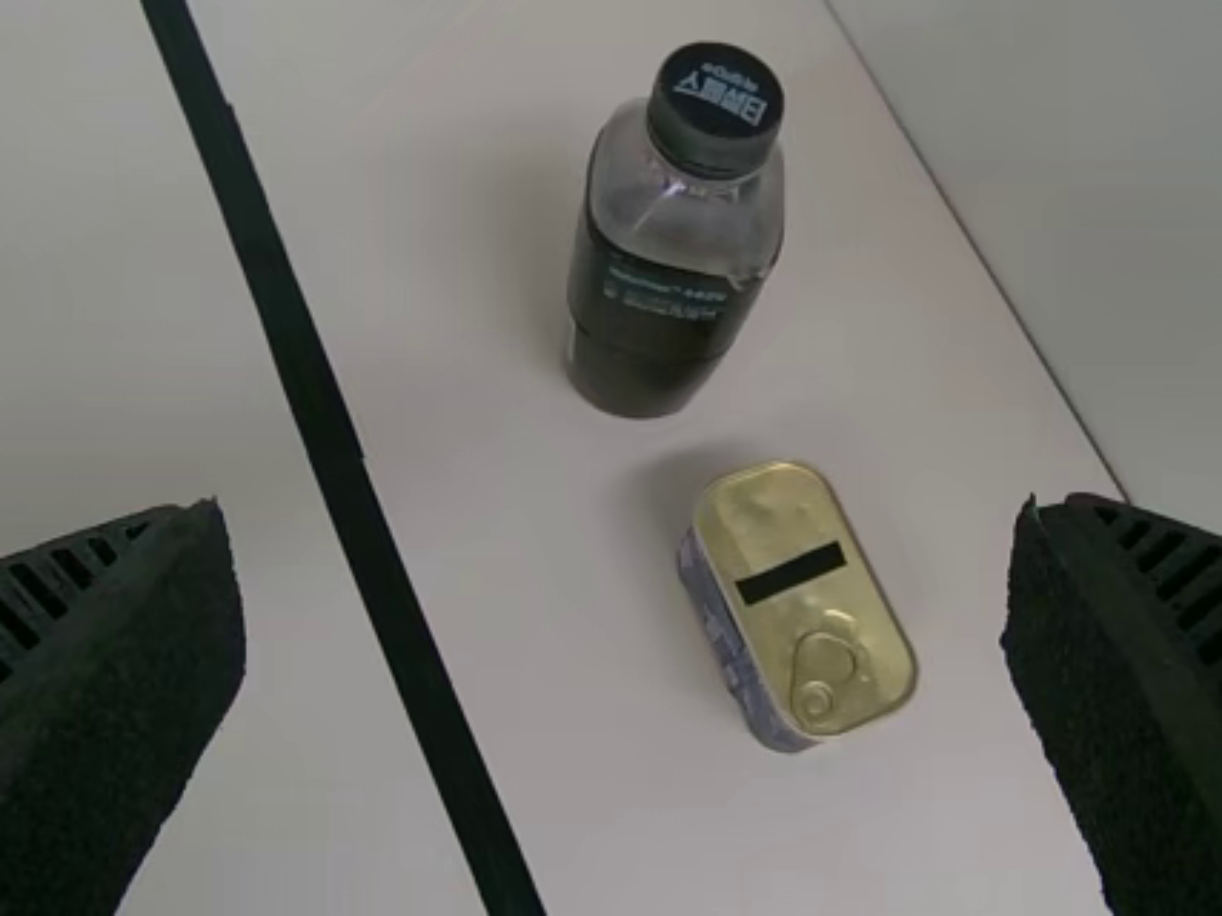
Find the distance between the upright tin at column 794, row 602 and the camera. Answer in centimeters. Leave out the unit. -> 40.2
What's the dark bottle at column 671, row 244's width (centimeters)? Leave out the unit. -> 6.8
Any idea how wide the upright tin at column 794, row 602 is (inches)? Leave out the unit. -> 2.5
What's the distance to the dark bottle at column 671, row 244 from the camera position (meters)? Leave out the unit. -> 0.359
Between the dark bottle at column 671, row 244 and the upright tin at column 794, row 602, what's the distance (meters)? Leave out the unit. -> 0.134
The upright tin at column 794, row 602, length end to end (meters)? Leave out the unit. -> 0.099
